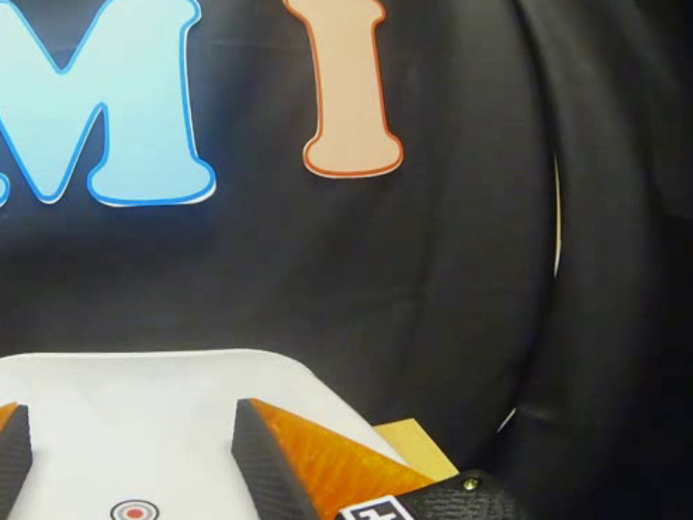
i need the depth for the point at column 516, row 231 Answer: 28.4in.
the camera and the point at column 346, row 189 less than 40in apart? Answer: Yes.
If you stretched a string from the point at column 170, row 304 straight to the point at column 384, row 110, how long would it be? Answer: 15.8in.
depth of the point at column 16, row 270 Answer: 15.9in.
What's nearer the camera in this picture, the point at column 380, row 113 or the point at column 170, row 304? Answer: The point at column 170, row 304.
I'd like the distance from the camera to the point at column 384, row 110. Answer: 23.3in.
How far is the point at column 345, row 26 from where the picture was taken? Answer: 21.4in.
